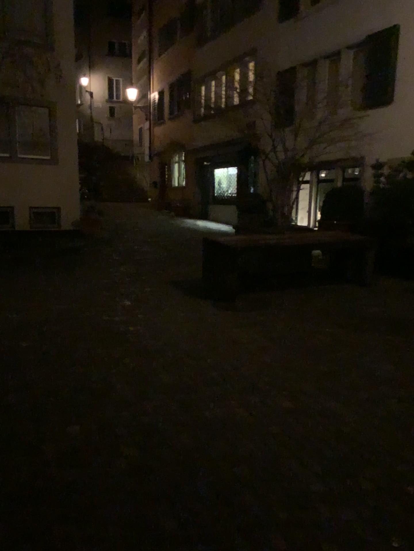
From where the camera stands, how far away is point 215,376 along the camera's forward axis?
11.7 feet

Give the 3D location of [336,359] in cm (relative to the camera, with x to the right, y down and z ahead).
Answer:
(116, 81, 407)

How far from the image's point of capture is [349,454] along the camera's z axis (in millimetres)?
2607

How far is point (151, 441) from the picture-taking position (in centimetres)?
263

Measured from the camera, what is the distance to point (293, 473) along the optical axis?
94.1 inches

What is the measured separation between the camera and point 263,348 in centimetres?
426

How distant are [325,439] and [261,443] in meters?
0.41

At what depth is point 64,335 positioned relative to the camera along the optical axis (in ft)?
14.1

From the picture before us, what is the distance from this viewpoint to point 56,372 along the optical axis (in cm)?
350

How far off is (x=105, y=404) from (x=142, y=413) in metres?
0.27

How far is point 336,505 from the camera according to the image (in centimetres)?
216

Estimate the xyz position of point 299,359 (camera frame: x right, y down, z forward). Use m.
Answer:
(0.83, 0.80, 4.04)

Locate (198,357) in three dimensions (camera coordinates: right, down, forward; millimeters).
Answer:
(-67, 765, 3953)

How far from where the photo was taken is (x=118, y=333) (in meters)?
4.44
